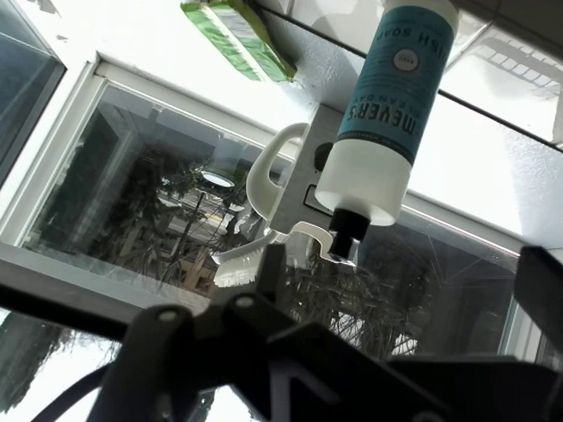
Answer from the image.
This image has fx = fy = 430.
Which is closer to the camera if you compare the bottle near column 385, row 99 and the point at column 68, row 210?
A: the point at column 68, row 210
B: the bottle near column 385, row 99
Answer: B: the bottle near column 385, row 99
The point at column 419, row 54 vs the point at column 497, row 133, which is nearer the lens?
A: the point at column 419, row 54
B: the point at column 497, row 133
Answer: A: the point at column 419, row 54
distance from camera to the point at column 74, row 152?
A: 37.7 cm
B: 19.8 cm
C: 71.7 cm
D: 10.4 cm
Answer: C: 71.7 cm
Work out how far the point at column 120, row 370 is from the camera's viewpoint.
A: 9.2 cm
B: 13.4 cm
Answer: A: 9.2 cm
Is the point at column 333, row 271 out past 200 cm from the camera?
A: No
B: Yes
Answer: A: No
